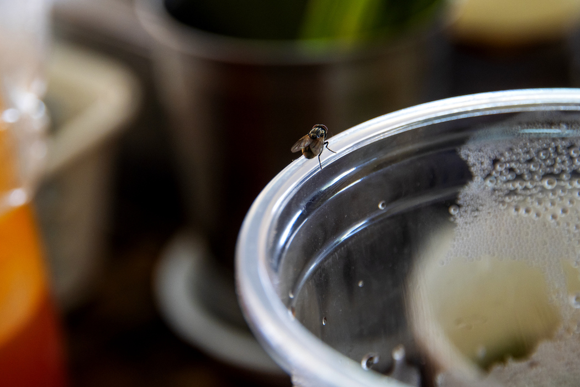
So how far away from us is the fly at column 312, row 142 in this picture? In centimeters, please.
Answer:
16.1 centimeters
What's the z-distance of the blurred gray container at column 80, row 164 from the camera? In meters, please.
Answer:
0.320 meters
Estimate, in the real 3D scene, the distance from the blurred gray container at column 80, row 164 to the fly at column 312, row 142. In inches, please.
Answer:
6.8 inches
